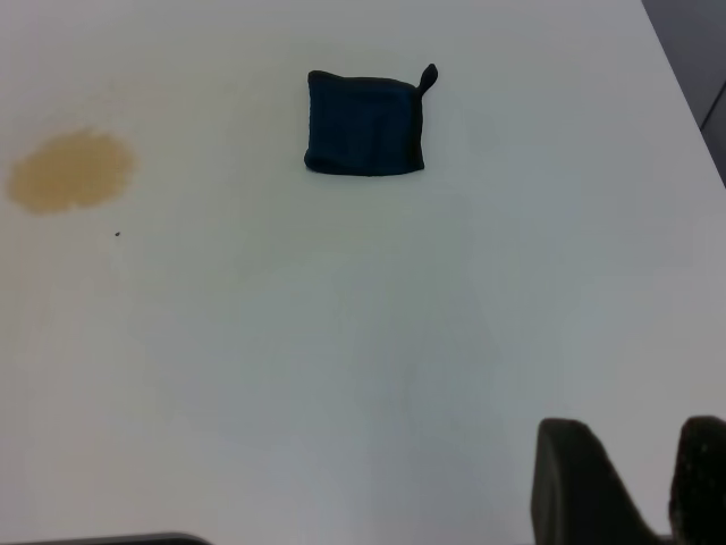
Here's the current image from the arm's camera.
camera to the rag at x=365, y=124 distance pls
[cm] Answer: Roughly 63.2 centimeters
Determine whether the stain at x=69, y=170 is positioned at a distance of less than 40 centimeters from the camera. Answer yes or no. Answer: No
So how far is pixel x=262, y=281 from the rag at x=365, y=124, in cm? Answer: Roughly 18.5 centimeters
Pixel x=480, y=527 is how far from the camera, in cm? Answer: Roughly 44.9 centimeters
